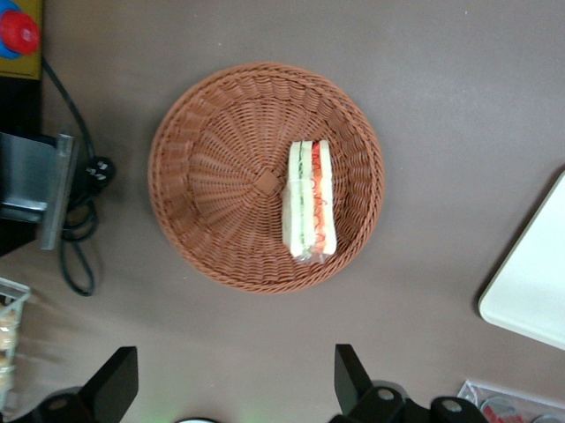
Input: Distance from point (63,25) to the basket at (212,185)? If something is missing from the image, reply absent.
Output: around 268 mm
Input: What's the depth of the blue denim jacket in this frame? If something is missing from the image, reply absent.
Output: absent
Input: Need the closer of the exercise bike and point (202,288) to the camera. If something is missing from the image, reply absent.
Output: absent
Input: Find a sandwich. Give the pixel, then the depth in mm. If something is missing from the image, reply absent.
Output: (309,201), 391 mm
